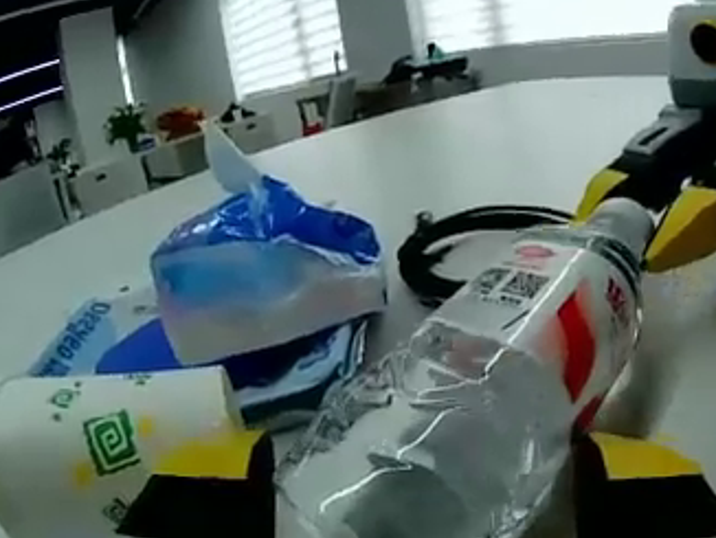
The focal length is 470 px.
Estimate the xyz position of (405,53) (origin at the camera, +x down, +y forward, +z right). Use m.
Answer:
(-1.433, 2.881, 0.282)

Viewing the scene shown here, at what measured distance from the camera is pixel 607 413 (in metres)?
0.155

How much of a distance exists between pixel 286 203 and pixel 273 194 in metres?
0.011

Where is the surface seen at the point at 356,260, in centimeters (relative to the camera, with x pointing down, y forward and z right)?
(-0.4, 21.8, -0.1)

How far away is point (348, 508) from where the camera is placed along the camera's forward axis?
0.096 meters

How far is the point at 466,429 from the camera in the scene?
10.5 cm

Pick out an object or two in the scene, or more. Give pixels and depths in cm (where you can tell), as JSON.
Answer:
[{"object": "coiled black cable", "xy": [462, 251]}, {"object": "blue tissue pack", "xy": [260, 284], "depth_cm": 19.9}, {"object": "clear water bottle", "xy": [479, 402]}, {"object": "paper cup", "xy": [95, 438]}]

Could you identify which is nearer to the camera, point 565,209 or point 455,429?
point 455,429

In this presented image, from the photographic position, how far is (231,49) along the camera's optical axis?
450.4 centimetres

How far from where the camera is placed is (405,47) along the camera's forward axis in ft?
9.375

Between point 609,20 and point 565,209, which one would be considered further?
point 609,20

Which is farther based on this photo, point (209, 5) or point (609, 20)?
point (209, 5)

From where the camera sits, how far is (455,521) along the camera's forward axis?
0.327ft

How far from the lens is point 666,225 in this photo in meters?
0.168

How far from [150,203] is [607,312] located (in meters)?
0.839

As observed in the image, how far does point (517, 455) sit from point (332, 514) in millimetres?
49

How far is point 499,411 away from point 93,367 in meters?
0.237

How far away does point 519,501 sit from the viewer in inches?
4.28
